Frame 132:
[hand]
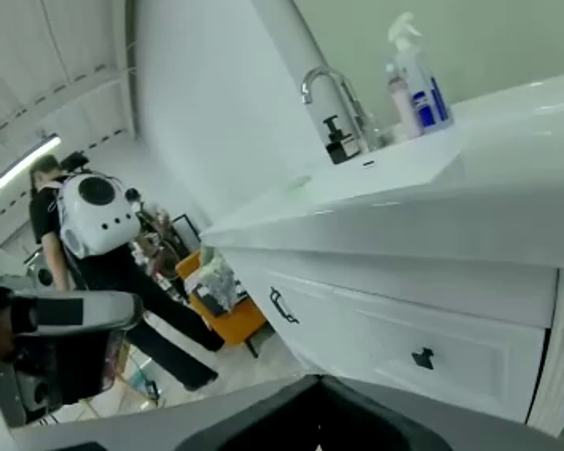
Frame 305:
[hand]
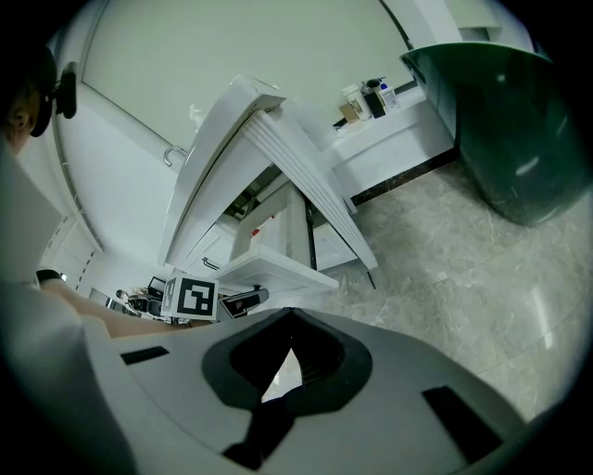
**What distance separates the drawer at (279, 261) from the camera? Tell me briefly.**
Roughly 19.7 centimetres from the viewpoint.

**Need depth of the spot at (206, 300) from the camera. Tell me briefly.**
17.9 centimetres.

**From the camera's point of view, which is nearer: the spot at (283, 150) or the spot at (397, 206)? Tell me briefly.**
The spot at (283, 150) is nearer.

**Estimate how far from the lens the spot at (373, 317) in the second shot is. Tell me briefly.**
Roughly 52.0 centimetres from the viewpoint.

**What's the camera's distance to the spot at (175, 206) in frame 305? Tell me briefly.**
About 30.2 centimetres.

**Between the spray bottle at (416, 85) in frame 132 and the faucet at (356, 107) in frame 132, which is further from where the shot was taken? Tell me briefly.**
My answer is the faucet.

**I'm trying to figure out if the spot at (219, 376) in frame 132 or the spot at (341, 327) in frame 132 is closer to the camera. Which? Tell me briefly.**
It's the spot at (341, 327) in frame 132.

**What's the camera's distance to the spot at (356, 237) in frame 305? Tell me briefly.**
That's 46.2 centimetres.

